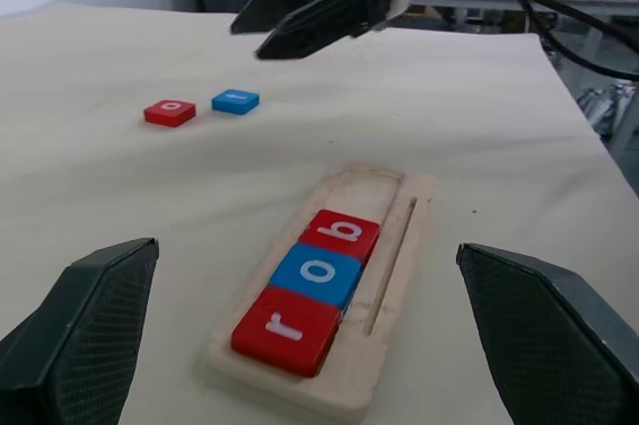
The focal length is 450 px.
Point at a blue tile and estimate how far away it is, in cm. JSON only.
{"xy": [321, 274], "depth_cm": 18.7}
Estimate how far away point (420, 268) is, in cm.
22.7
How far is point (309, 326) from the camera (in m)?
0.162
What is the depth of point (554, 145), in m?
0.346
